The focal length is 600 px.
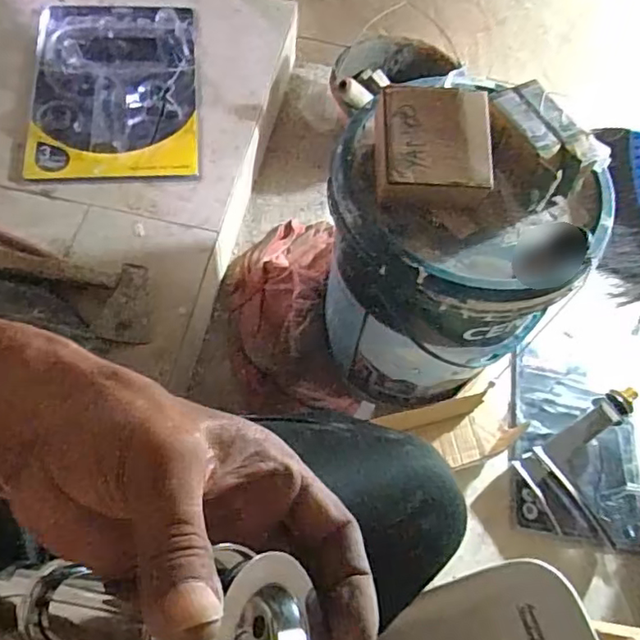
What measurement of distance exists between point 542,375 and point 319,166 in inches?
21.40

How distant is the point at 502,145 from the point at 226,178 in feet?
1.47

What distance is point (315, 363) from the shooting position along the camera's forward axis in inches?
36.11

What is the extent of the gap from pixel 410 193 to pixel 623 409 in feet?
1.66

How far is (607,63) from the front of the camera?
1155mm

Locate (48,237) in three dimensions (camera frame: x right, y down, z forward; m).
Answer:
(-0.390, -0.119, 0.862)

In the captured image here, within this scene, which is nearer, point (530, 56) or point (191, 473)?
point (191, 473)

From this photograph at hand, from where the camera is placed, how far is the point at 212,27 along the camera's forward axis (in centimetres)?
109.2

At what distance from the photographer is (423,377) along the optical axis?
821 mm

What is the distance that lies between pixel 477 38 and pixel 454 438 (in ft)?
2.57

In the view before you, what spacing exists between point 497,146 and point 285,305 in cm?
40.5

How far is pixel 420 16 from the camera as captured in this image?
1.08 meters

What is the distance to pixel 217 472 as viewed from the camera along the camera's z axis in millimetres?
232

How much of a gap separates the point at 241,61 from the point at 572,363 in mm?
766

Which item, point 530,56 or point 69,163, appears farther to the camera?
point 530,56

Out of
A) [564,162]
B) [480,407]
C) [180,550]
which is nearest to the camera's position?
[180,550]

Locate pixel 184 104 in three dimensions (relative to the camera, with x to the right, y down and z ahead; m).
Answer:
(-0.224, -0.355, 0.989)

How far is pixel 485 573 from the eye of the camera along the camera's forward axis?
1.560 ft

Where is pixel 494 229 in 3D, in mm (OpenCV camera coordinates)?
(186, -97, 640)

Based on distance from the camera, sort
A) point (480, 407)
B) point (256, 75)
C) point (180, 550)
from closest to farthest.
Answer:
1. point (180, 550)
2. point (480, 407)
3. point (256, 75)

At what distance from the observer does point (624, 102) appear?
3.897 ft

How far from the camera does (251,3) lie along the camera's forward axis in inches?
44.38
